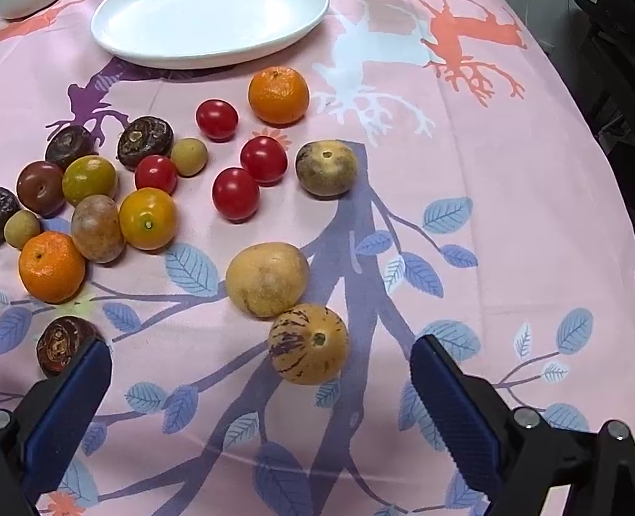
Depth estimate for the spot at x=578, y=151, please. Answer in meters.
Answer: 0.296 metres
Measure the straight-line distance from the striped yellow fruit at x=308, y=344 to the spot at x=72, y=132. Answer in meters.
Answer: 0.240 metres
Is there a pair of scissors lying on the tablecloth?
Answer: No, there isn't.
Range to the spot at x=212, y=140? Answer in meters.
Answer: 0.267 metres
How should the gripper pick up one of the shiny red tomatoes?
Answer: Close the fingers slowly and grip it lightly so the skin doesn't split.
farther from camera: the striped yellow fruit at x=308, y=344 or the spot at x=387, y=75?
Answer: the spot at x=387, y=75
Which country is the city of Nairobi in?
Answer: Nairobi is in Kenya.
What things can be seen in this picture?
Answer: Small fruits, tomatoes, a white dish, a patterned tablecloth and gripper fingers.
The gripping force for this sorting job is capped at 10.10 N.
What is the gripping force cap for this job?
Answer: 10.10 N
